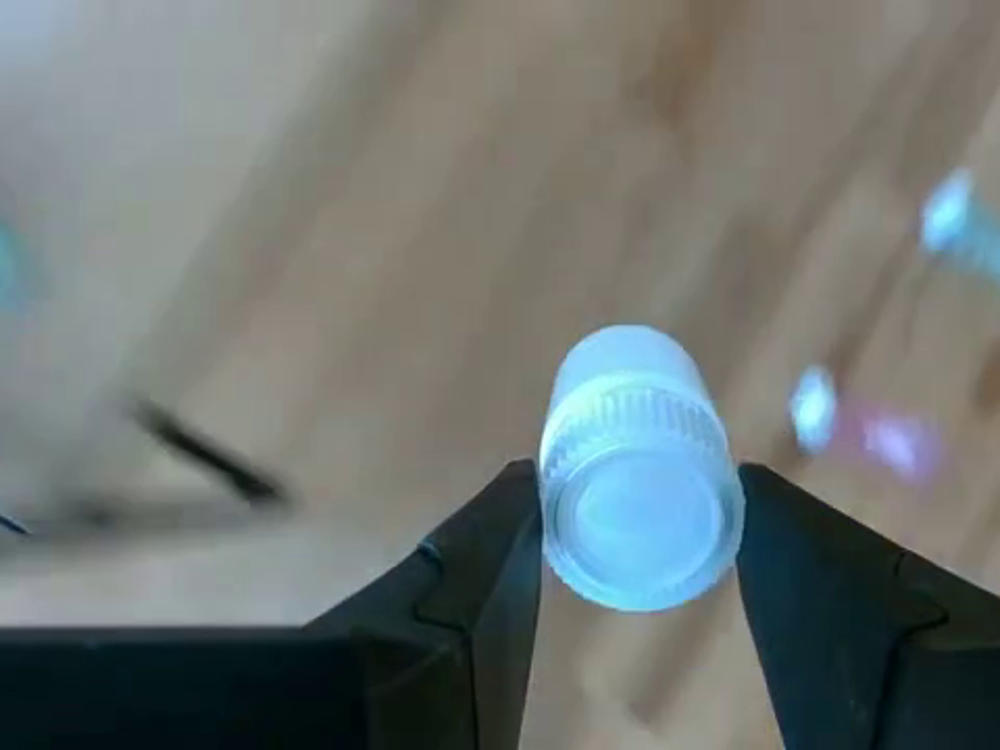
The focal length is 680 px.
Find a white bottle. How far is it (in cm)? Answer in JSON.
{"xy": [636, 467], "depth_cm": 9.4}
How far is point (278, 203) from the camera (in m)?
0.319
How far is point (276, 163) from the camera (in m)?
0.321
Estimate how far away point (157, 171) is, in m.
0.317
